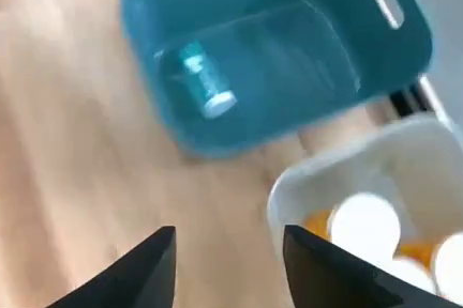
**Question:** Give the horizontal offset in the image from the fingertips to the white bin seen at (426, 185). I need it in cm. Use a full sentence.
**Answer:** The arm's lateral step to align the jaws with the white bin seen at (426, 185) is 16.1 cm to the right.

**Question:** To grab the teal bin seen at (281, 62), do I steer left or right? Use a full sentence.
**Answer:** In the photo, the teal bin seen at (281, 62) is found to the right of the gripper.

**Question:** Which one, up or down in the camera frame, makes the tool point straight at the teal bin seen at (281, 62)? Use a full sentence.
**Answer:** Seen from the hand camera, aiming at the teal bin seen at (281, 62) calls for a shift up.

